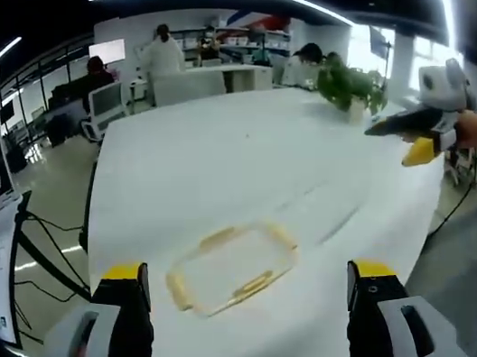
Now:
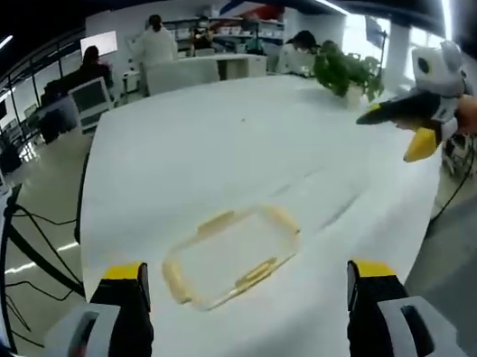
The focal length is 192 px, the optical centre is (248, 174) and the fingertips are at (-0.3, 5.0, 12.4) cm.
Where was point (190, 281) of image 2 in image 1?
[192, 291]
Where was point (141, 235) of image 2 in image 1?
[147, 246]
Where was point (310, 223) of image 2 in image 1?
[308, 238]
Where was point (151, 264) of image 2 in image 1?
[153, 270]
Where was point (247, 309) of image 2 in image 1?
[246, 318]
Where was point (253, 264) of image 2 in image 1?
[250, 277]
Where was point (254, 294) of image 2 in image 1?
[251, 304]
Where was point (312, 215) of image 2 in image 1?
[311, 230]
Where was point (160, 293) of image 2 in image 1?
[161, 298]
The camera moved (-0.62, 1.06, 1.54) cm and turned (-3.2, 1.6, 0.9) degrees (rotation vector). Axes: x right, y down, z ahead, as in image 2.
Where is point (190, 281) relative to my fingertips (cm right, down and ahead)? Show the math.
Match in image 1: (192, 291)
Lens distortion: too large to triangulate
Depth ≈ 22.3 cm
Right of the camera ≈ -7.8 cm
Down from the camera ≈ 14.6 cm
Offset = (right, down, depth) - fingertips = (-7.8, 14.6, 22.3) - (-0.3, 5.0, 12.4) = (-7.5, 9.6, 9.9) cm
Between the fingers? no
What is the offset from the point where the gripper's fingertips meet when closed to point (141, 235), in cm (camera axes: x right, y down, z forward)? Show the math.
Match in image 1: (147, 246)
Lens distortion: too large to triangulate
Depth ≈ 27.3 cm
Right of the camera ≈ -17.9 cm
Down from the camera ≈ 10.3 cm
Offset = (right, down, depth) - fingertips = (-17.9, 10.3, 27.3) - (-0.3, 5.0, 12.4) = (-17.6, 5.3, 14.9) cm
Between the fingers? no
